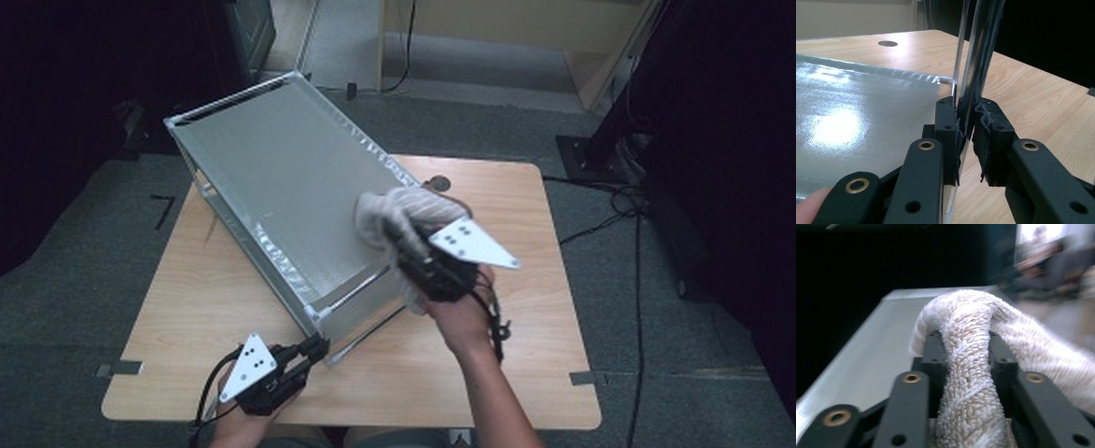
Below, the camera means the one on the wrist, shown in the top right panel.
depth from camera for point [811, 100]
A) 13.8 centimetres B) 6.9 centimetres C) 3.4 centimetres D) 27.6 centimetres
D
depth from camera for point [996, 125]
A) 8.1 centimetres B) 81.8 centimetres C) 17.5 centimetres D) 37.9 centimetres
A
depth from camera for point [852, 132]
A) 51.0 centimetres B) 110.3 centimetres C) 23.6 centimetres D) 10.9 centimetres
C
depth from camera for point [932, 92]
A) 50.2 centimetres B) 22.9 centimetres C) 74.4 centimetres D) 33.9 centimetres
D
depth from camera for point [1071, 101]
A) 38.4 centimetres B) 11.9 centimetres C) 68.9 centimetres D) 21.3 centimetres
A
